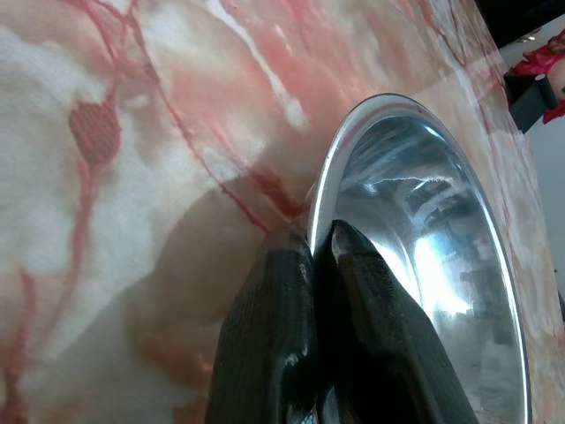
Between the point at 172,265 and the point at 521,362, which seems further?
the point at 521,362

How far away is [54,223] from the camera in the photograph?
0.292 feet

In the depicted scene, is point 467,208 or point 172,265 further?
point 467,208

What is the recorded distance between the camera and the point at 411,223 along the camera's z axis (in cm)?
19.1

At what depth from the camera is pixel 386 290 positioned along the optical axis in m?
0.067

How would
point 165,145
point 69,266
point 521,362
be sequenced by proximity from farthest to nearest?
point 521,362, point 165,145, point 69,266

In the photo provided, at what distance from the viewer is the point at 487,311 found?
19.2 cm

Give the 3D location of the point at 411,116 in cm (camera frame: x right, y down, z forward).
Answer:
(5.6, -4.2, 15.8)

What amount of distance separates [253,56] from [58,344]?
0.135m

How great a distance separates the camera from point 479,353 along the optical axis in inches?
7.34

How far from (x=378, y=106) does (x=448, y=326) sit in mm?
125

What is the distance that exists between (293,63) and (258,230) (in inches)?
3.77

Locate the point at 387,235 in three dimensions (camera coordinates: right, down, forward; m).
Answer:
(0.053, 0.012, 0.185)

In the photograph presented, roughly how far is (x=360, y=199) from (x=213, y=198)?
78 mm

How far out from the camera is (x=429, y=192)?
0.187 m

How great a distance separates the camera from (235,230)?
0.127 m

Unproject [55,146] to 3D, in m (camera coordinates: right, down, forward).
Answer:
(-0.060, -0.017, 0.094)

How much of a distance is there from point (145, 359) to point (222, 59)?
0.116 meters

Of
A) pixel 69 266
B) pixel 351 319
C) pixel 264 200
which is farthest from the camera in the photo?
pixel 264 200

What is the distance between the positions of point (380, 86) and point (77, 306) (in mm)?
227

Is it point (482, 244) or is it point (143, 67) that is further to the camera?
point (482, 244)

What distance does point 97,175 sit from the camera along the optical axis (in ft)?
0.328

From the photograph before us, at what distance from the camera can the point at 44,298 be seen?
0.083 metres
